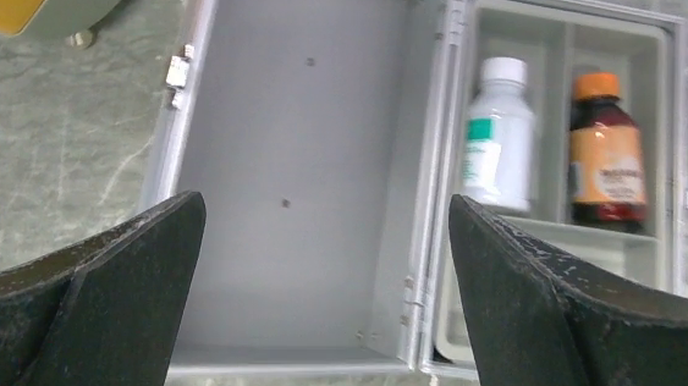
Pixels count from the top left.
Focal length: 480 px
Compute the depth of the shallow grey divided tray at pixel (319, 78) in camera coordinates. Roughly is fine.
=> 11 inches
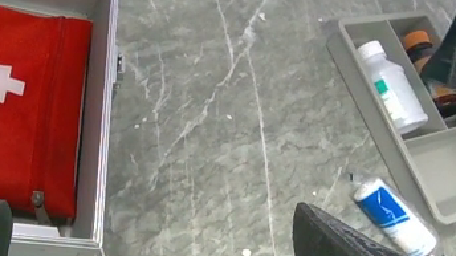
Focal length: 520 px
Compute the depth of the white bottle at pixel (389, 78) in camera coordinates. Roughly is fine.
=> 21 inches
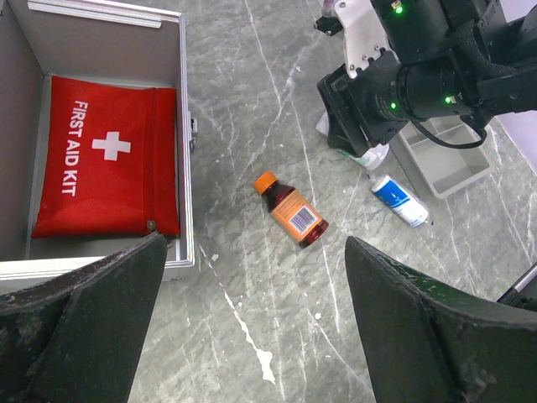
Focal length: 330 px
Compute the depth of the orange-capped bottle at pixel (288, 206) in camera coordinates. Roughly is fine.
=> 15 inches
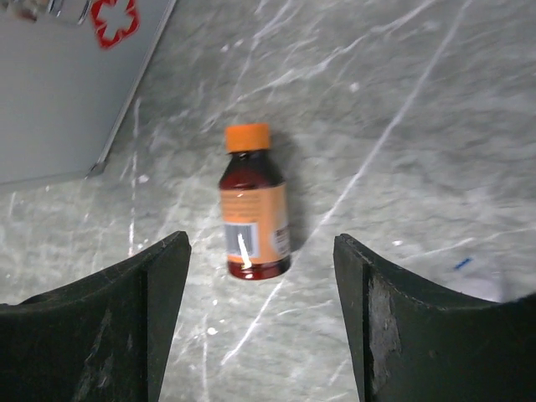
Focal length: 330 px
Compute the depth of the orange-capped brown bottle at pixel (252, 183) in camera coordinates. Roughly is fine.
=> 8 inches
